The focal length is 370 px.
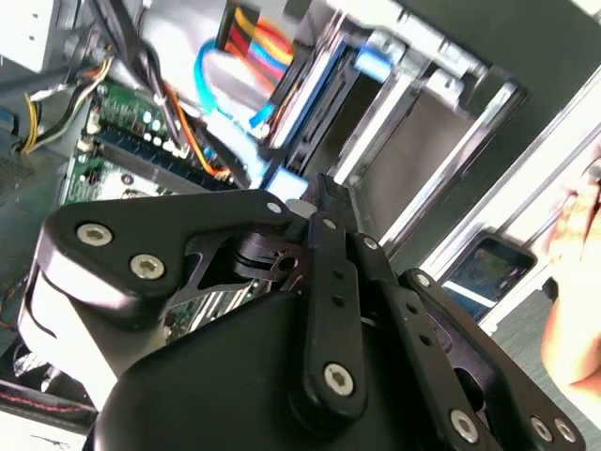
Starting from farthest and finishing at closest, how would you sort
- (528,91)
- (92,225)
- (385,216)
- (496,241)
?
(496,241), (385,216), (528,91), (92,225)

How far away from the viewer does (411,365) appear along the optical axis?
3.02 inches

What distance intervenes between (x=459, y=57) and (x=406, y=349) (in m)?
0.137

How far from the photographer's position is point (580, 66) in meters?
0.158

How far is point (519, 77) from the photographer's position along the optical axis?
161mm

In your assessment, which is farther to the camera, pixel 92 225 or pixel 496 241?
pixel 496 241

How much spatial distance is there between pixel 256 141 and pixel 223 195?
0.050 metres

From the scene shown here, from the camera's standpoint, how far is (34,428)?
0.305 meters

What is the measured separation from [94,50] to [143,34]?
5.4 cm

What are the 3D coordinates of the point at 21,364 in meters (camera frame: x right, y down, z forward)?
(-0.245, 0.124, 0.324)

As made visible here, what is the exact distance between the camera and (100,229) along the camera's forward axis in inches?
2.88

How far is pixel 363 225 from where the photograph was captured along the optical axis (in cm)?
29.7

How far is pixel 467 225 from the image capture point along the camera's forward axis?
15.87 inches

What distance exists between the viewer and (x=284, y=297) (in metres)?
0.088

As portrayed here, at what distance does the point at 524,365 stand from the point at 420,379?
7.074ft

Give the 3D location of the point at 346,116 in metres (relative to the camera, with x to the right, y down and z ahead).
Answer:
(0.024, -0.055, 0.192)

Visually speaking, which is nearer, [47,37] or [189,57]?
[47,37]

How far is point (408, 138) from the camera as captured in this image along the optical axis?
297 millimetres

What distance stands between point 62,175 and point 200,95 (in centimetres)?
28.2

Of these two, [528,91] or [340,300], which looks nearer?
[340,300]

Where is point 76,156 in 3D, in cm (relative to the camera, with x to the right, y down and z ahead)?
(-21.1, -6.3, 34.9)

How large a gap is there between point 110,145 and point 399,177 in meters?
0.240

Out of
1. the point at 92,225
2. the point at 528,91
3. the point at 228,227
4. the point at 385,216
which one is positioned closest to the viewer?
the point at 92,225
